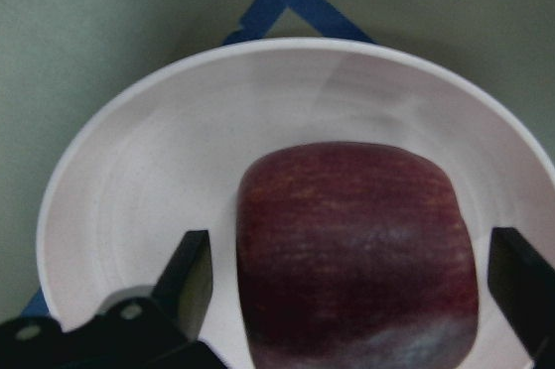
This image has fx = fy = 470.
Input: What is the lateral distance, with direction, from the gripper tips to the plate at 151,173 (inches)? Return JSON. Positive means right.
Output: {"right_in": -2.9}
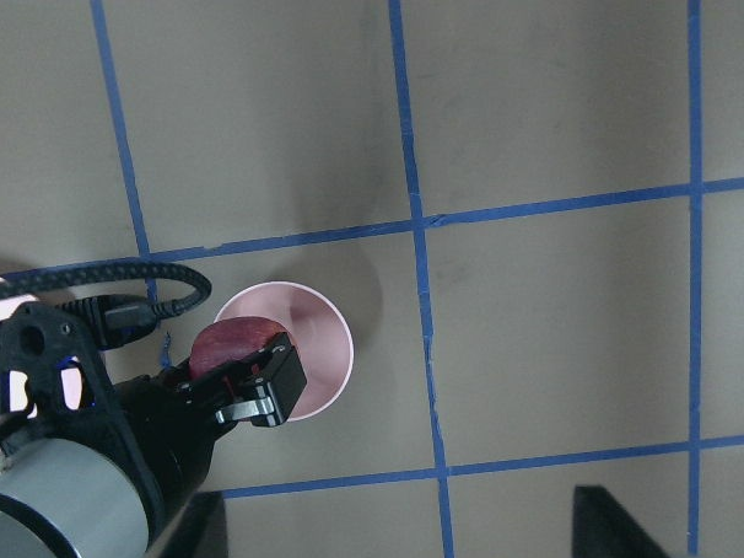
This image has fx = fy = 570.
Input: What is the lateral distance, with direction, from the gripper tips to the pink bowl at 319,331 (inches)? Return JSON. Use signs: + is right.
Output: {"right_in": -1.8}
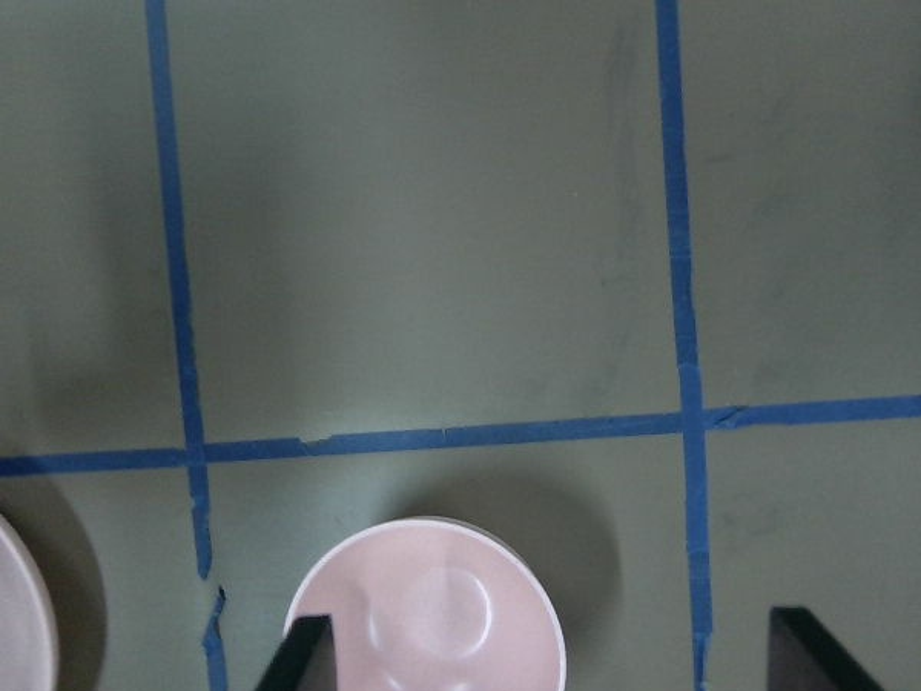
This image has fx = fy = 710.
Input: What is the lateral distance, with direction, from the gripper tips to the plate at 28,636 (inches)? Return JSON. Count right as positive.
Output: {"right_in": -9.9}
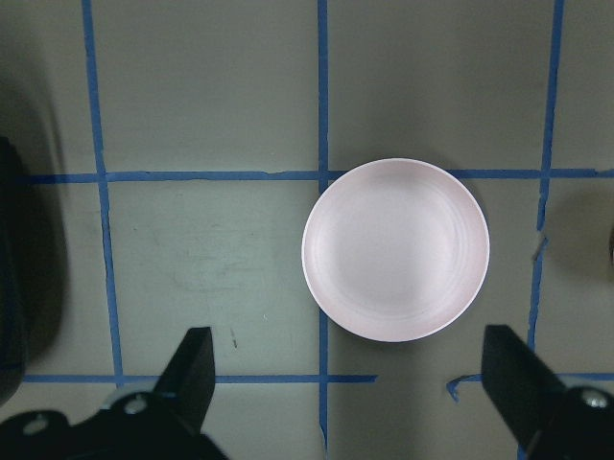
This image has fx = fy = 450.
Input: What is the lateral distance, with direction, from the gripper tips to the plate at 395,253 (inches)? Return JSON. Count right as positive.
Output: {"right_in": 2.8}
